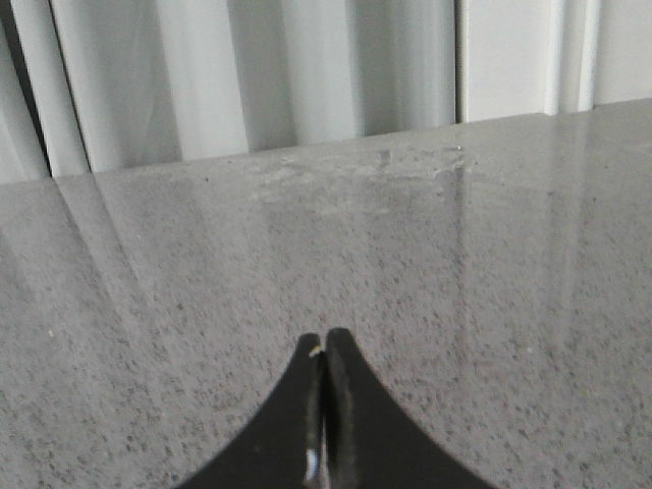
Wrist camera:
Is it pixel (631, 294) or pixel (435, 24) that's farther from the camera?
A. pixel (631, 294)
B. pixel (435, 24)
B
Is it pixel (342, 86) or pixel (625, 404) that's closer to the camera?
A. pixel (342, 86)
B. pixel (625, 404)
B
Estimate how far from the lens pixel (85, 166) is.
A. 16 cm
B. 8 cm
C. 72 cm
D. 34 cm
C
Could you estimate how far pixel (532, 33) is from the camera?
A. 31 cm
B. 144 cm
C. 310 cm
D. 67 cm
D
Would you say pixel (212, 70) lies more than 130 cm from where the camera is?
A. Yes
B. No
B
